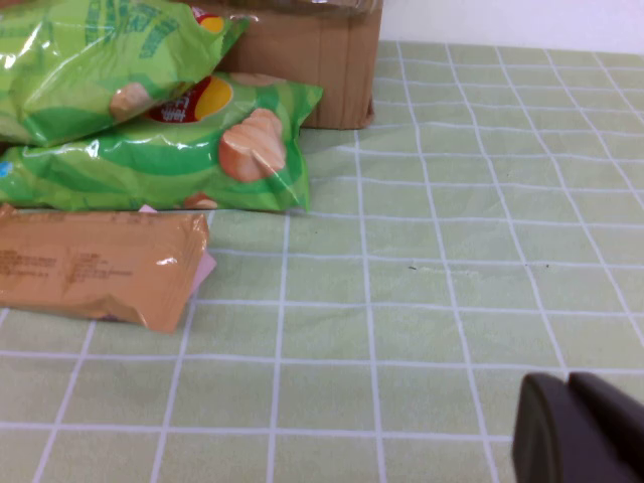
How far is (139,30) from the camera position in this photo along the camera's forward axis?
0.33m

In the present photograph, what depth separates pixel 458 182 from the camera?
1.413 feet

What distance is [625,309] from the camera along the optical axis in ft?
1.13

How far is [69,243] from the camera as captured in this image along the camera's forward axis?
0.30 m

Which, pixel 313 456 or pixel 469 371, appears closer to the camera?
pixel 313 456

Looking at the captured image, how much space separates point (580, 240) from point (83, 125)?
30.5cm

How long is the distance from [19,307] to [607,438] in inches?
12.14

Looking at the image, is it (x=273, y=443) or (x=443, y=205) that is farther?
(x=443, y=205)

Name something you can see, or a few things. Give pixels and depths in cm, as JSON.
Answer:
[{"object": "brown packet", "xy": [96, 266], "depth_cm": 28.9}]

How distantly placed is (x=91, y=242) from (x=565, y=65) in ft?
1.57

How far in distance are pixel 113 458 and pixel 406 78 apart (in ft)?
1.34

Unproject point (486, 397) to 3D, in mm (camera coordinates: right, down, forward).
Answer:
(80, 69, 295)

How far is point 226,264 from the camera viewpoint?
35.6 cm

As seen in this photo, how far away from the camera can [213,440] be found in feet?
0.89

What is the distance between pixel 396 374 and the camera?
302mm

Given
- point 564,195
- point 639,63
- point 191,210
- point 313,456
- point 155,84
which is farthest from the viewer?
point 639,63

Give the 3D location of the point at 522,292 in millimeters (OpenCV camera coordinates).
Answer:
(116, 22, 350)

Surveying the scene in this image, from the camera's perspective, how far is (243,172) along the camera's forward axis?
0.36 meters
